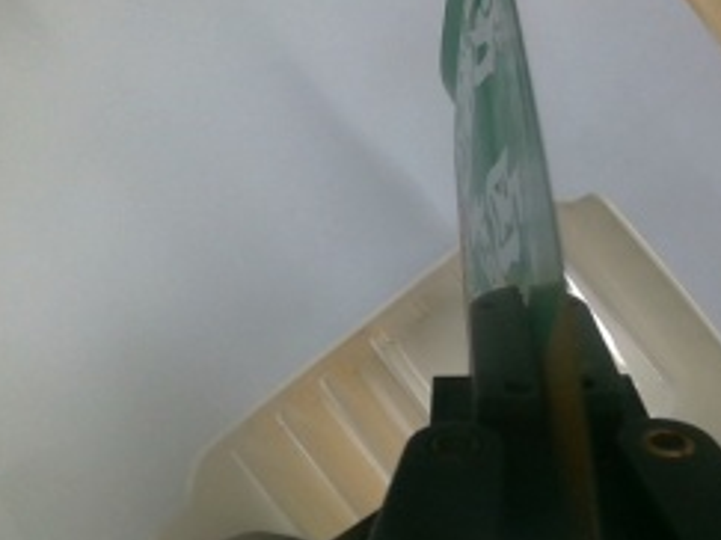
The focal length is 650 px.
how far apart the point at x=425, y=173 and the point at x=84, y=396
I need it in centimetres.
approx. 22.3cm
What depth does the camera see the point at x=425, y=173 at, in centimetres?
approx. 34.6cm
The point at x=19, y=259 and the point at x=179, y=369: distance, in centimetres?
approx. 10.8cm
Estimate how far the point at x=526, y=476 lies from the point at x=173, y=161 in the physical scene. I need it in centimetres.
approx. 33.0cm
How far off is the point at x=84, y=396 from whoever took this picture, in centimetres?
approx. 37.7cm
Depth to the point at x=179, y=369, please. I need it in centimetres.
approx. 36.8cm
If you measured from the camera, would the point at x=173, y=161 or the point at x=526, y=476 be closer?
the point at x=526, y=476
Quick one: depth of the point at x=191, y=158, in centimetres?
approx. 37.2cm
